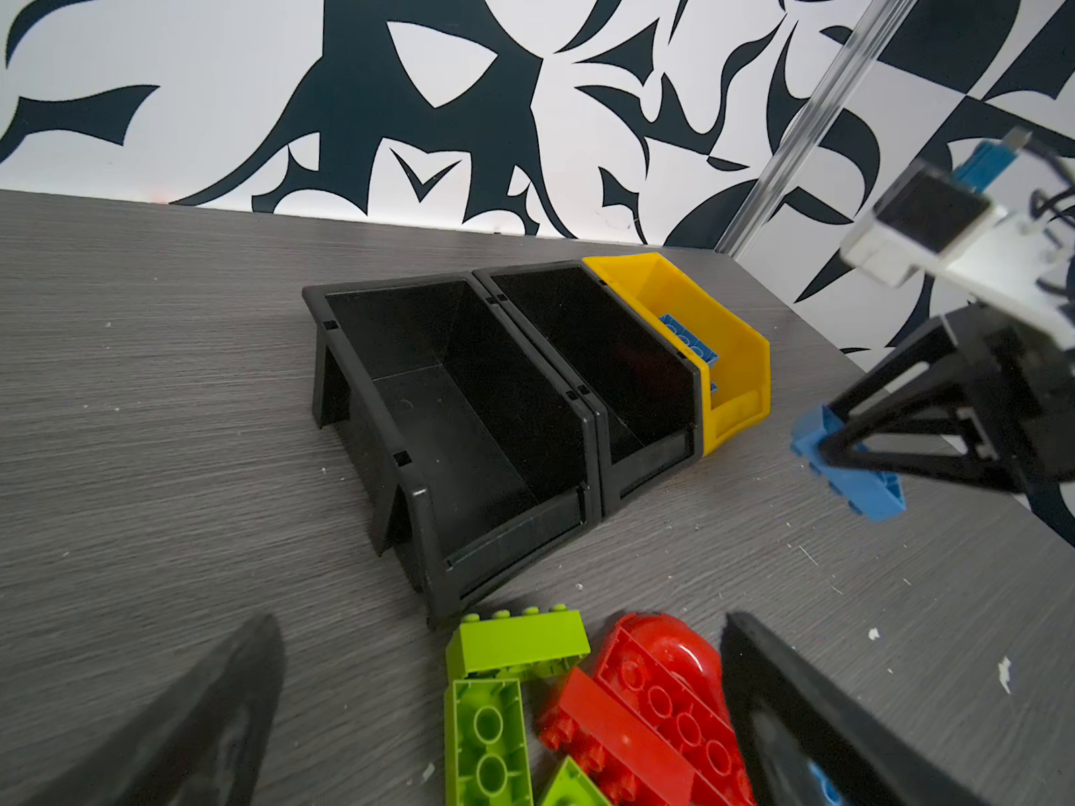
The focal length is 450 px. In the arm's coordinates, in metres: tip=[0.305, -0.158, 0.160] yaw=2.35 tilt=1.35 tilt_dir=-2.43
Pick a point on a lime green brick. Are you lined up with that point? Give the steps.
Lime green brick: at (515, 642)
Spot straight below the gripper: (390, 800)
Offset right in the picture ~ 0.046 m
Offset up in the picture ~ 0.049 m
Picture right, in the arm's axes = (cos(yaw), sin(yaw)) = (cos(2.35), sin(2.35)) = (-0.703, 0.711)
Picture up, in the arm's axes = (-sin(yaw), cos(yaw)) = (-0.711, -0.703)
Move = offset right * picture right + offset up * picture up = 0.046 * (-0.703, 0.711) + 0.049 * (-0.711, -0.703) = (-0.067, -0.002) m
Target = tip + move = (0.305, -0.158) + (-0.067, -0.002) = (0.238, -0.160) m
Distance to move = sqrt((-0.067)**2 + (-0.002)**2) = 0.067 m
Lined up (within 0.02 m)? 0.067 >= 0.02, so no
